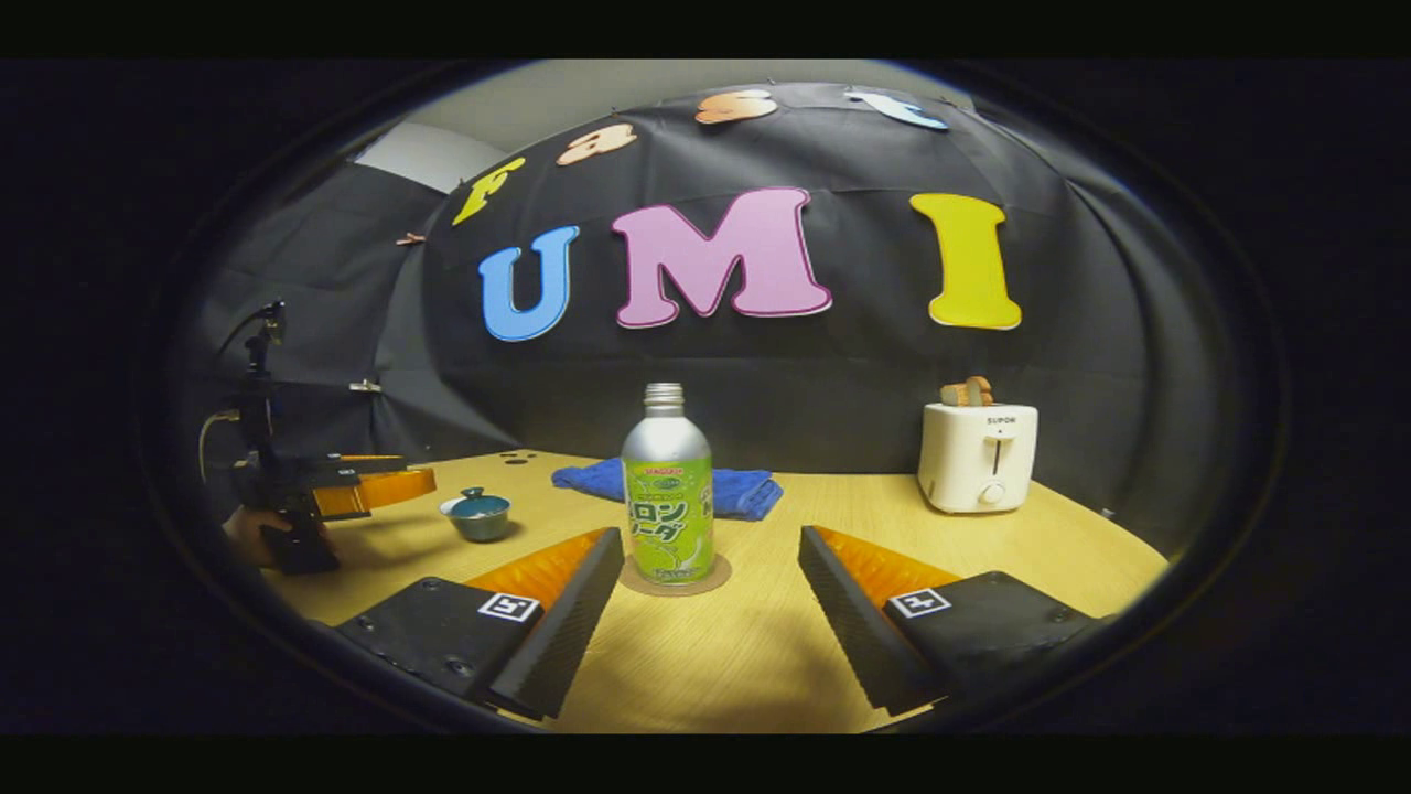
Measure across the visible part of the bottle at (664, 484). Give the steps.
Actual span ≈ 6.7 cm
Edges: (624, 488), (712, 481)
Apparent span = √((712 - 624)² + (488 - 481)²) = 88 px
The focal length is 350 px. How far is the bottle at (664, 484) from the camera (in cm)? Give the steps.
Distance from the camera = focal length × actual span / apparent span = 350 × 6.7 / 88 = 26.6 cm
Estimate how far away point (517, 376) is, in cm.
73.4
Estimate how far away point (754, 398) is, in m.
0.603
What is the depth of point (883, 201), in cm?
44.8
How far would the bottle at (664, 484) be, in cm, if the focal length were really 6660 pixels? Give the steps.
Distance from the camera = focal length × actual span / apparent span = 6660 × 6.7 / 88 = 507.1 cm
